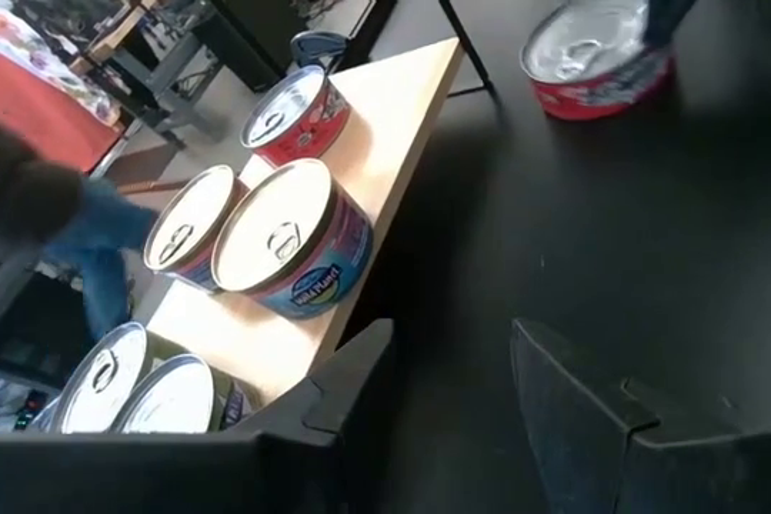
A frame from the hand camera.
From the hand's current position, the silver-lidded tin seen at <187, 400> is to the left.
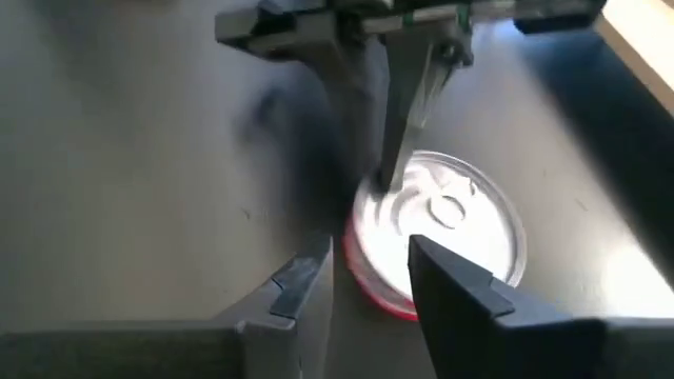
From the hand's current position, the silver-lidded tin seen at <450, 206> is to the right.
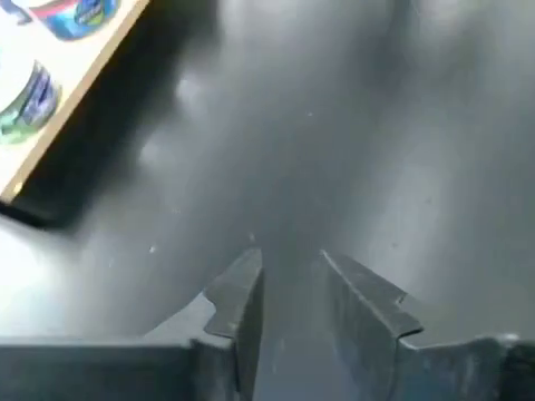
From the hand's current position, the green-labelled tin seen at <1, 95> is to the left.
